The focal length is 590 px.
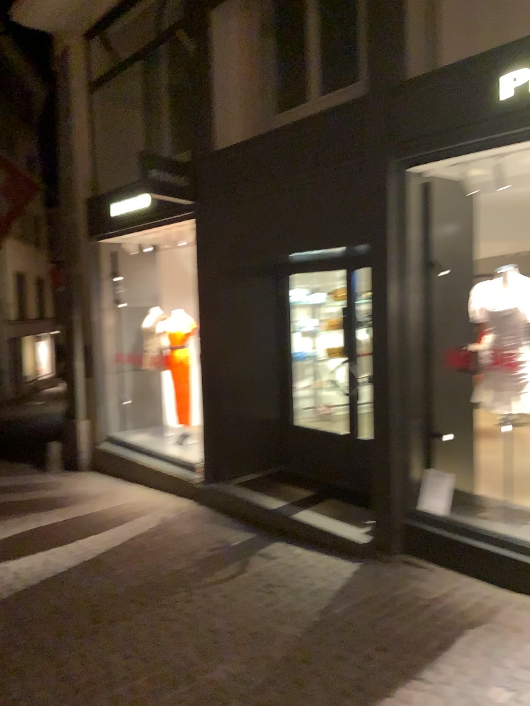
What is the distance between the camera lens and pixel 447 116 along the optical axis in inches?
150

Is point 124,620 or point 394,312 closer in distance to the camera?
point 124,620

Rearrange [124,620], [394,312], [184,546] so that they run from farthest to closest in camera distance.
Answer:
[184,546] → [394,312] → [124,620]

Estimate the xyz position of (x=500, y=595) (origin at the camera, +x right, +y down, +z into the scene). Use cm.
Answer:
(141, 149, 351)

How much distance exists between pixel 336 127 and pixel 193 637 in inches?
145

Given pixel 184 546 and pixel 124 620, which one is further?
pixel 184 546

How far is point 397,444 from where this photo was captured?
13.8ft

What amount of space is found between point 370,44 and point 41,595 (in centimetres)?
448

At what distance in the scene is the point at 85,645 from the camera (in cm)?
336

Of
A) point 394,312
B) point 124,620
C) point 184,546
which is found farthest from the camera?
point 184,546

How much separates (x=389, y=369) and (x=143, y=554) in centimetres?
238

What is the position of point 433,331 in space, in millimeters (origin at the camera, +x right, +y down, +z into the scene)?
(1270, -107, 4414)

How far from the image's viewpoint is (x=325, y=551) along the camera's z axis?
4.39 metres

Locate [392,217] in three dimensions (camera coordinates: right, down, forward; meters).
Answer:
(0.91, -0.90, 4.18)

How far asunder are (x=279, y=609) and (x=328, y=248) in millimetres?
2731

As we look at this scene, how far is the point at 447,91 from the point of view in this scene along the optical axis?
378 centimetres

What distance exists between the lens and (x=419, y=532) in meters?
4.23

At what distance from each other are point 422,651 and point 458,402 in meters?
1.92

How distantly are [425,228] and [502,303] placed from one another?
765 mm

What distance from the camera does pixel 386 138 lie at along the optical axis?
420cm

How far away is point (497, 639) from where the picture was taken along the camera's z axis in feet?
9.88

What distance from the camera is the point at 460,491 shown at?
426 centimetres

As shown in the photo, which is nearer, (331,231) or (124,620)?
(124,620)
